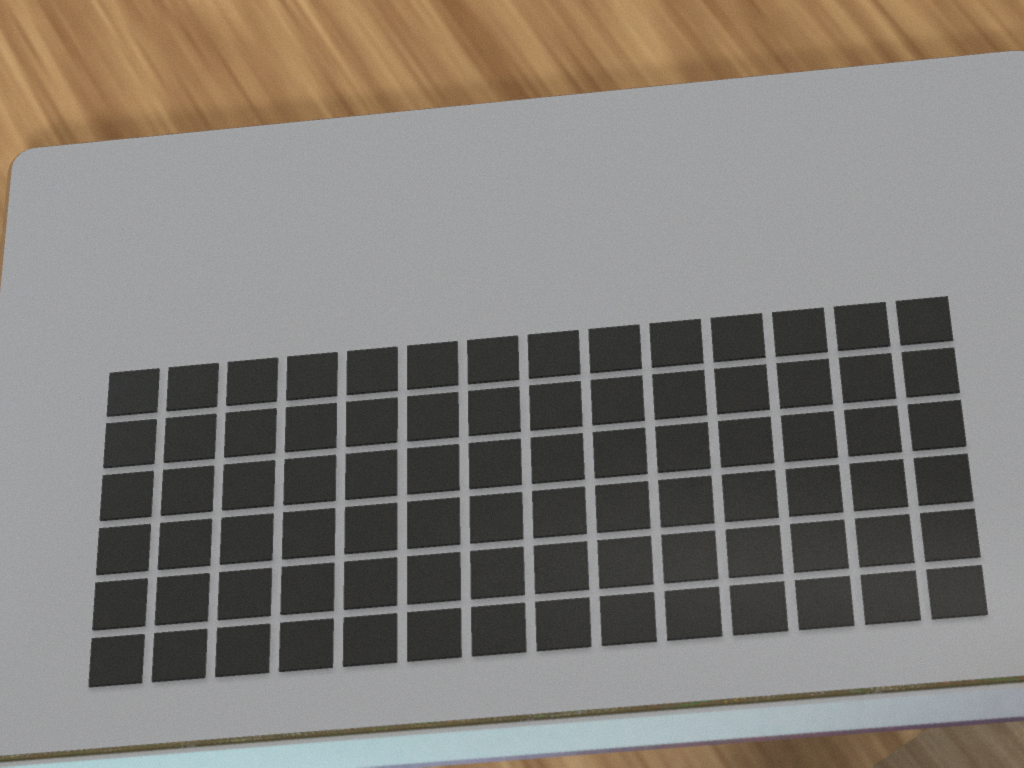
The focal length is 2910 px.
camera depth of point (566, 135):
94.6 cm
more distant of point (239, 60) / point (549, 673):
point (239, 60)
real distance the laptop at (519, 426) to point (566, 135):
11.3 cm
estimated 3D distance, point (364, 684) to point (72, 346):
16.1 cm
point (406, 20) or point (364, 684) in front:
point (364, 684)
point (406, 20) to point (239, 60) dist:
5.9 cm
